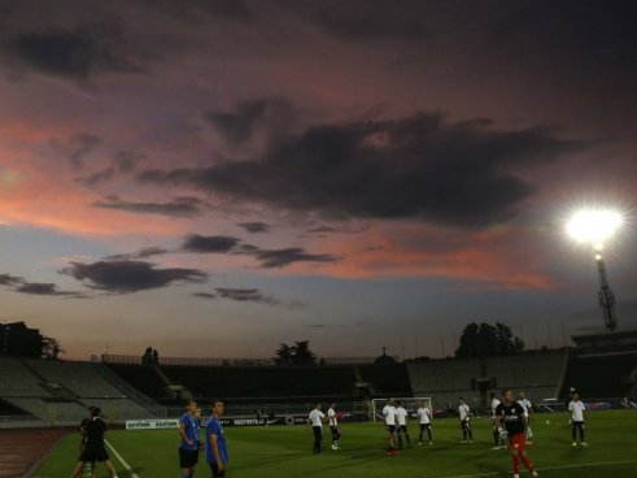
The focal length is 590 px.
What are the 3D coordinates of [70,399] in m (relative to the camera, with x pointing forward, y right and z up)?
(73.80, -31.98, -20.68)

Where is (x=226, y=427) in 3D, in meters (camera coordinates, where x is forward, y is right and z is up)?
(60.73, -9.63, -19.63)

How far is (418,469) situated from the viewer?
64.5 ft

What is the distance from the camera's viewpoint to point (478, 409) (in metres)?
71.6

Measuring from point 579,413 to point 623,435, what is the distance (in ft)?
23.4

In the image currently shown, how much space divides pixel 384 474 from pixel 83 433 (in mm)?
9225

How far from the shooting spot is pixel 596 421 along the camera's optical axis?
45.5 meters

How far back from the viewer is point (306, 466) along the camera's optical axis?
21.5m

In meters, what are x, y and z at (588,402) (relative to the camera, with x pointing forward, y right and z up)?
(73.42, 32.23, -19.54)

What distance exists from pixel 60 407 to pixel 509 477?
6589 cm

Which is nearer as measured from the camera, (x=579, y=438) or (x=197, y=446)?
(x=197, y=446)

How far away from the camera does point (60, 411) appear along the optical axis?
226 ft

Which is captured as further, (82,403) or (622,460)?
(82,403)

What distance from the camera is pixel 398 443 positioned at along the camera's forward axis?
30.2 metres

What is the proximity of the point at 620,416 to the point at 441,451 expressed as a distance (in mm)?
32742

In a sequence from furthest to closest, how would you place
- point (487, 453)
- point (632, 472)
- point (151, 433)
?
point (151, 433), point (487, 453), point (632, 472)

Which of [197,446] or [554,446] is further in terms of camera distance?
[554,446]

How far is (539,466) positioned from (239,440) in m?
22.8

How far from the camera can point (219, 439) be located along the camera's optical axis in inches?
490

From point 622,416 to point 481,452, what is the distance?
108 feet

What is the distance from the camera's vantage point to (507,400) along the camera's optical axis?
1725 cm

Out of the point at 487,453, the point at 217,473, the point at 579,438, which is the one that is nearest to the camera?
the point at 217,473

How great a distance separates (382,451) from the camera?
27.0m
